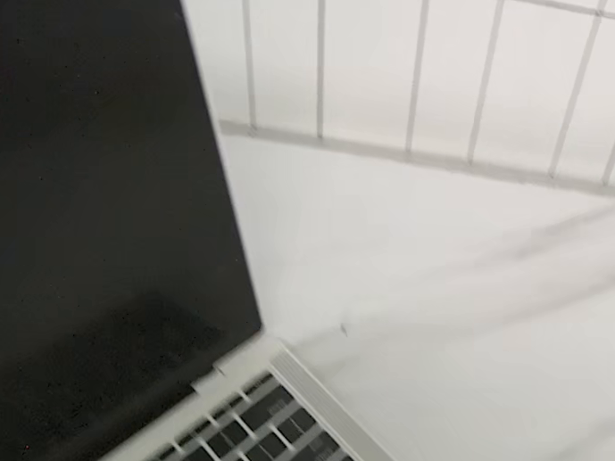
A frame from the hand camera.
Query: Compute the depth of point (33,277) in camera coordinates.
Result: 279 millimeters.
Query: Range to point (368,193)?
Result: 444 millimeters.
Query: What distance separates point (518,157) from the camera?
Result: 489 millimeters.
